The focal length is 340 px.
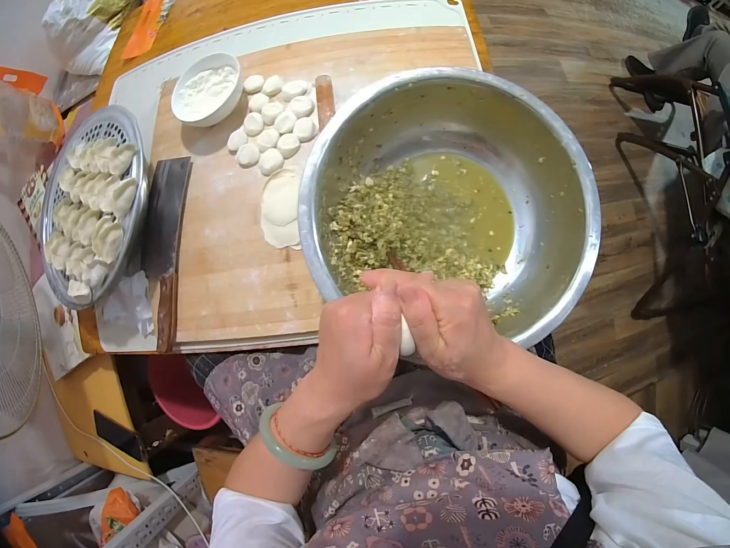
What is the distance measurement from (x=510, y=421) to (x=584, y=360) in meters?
0.838

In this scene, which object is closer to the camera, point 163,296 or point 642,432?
point 642,432

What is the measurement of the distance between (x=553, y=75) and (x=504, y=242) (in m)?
1.198

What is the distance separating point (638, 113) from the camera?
988 millimetres

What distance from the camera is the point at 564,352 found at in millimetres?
934

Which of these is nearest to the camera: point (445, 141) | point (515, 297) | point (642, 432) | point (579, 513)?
point (579, 513)

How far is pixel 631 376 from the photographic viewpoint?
93.0cm

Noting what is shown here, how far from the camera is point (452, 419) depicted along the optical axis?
0.277 metres

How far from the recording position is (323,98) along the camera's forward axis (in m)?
0.448

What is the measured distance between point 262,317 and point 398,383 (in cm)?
21.0

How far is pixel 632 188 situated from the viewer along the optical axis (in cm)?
97.0

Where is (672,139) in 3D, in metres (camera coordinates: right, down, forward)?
(1.360, -0.598, 0.957)

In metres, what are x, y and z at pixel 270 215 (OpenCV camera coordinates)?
(-0.138, -0.080, 0.470)

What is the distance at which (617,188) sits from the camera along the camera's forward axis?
971 millimetres

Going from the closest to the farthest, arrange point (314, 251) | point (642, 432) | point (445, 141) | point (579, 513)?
1. point (579, 513)
2. point (642, 432)
3. point (314, 251)
4. point (445, 141)

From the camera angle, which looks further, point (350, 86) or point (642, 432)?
point (350, 86)

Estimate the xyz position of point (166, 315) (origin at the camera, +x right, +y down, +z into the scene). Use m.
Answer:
(-0.314, 0.069, 0.461)

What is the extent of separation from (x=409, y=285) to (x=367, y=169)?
265 millimetres

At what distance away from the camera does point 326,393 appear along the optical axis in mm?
244

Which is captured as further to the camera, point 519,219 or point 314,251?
point 519,219

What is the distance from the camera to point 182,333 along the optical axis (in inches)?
19.25

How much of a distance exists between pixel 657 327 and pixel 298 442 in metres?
1.334

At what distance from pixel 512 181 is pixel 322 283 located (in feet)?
0.989
